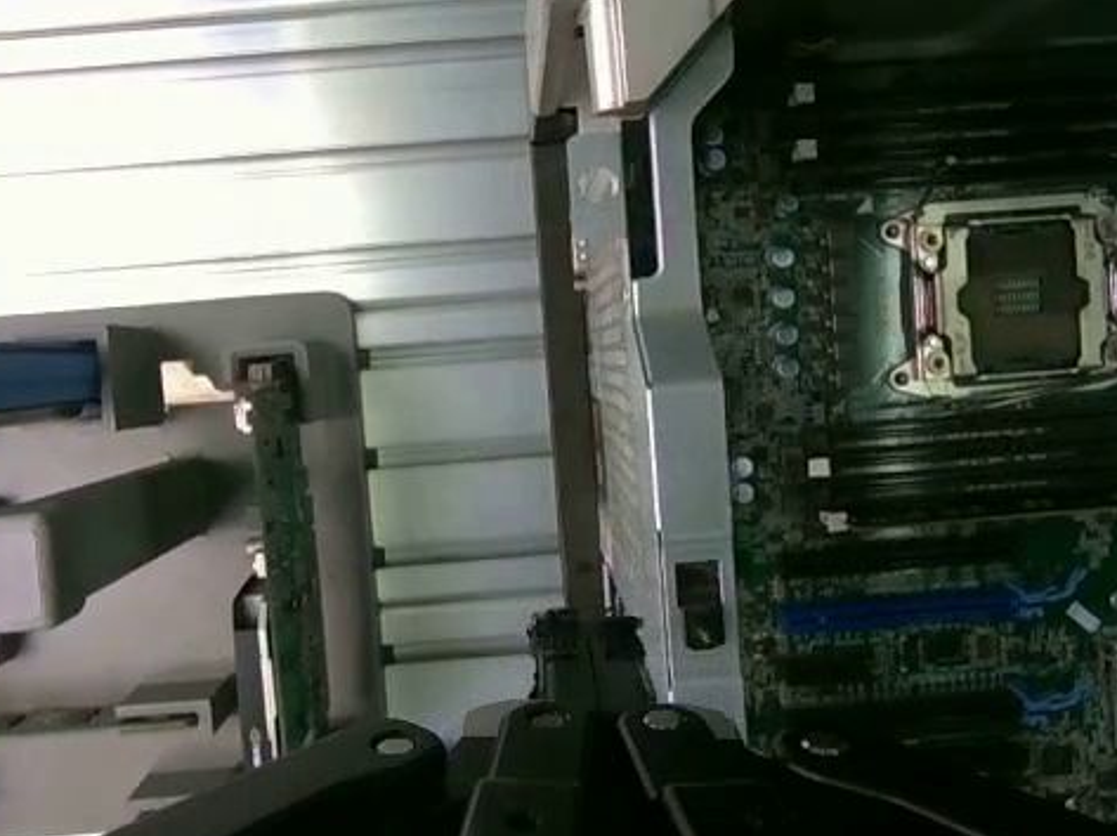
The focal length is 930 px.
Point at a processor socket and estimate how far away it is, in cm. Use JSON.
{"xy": [1016, 289], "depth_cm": 35.3}
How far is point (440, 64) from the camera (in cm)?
36.5
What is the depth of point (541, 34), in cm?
23.9
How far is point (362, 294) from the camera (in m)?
0.37
